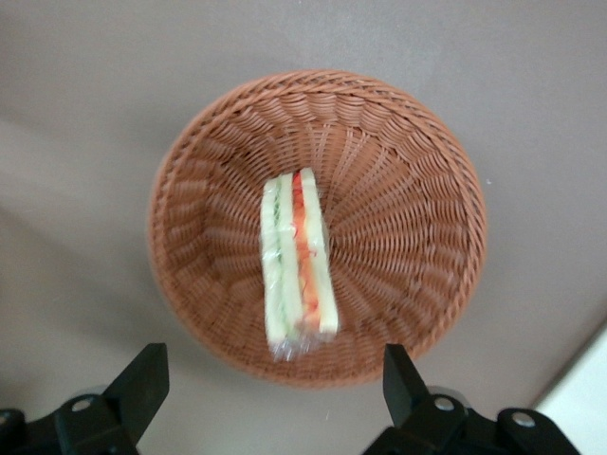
> What's the move from fingertips to the basket seen at (416, 171), per gripper axis, in cm? Use signs: + is right and down and forward.
[+11.2, -7.9, +18.1]
